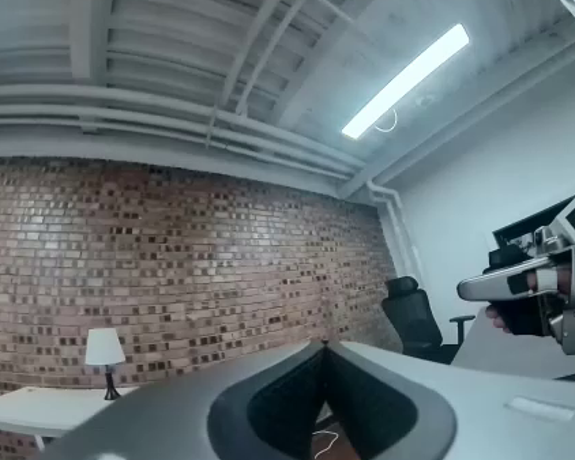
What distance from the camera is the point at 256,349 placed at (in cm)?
142.6

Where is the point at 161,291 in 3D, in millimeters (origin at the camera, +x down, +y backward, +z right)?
(405, -1297, -868)

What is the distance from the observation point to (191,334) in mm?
1274

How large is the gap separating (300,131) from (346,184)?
884 mm

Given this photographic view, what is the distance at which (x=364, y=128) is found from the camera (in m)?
1.572

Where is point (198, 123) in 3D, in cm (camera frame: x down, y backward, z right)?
(-84.2, -152.3, -72.3)

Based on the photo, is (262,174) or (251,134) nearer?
(251,134)

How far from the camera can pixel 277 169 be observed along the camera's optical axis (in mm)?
2306

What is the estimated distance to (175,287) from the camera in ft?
4.433

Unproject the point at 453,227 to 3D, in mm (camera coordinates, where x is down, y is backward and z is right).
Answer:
(-50, -1983, 1967)

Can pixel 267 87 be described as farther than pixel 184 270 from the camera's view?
Yes

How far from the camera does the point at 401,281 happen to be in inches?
67.73

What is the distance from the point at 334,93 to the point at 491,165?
1960 millimetres

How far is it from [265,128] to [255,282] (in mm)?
1295

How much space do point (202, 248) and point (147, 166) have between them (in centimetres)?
84.9

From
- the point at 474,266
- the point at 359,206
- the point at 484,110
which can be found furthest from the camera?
the point at 359,206

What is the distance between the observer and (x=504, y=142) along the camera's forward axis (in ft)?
4.811

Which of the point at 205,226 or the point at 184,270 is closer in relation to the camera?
the point at 184,270

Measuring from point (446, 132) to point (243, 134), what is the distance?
6.691 ft

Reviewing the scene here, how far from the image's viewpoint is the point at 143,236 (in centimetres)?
138.1

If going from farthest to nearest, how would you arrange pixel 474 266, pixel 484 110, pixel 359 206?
pixel 359 206 → pixel 474 266 → pixel 484 110

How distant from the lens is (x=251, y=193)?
1.996 metres

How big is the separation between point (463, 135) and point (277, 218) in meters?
2.525
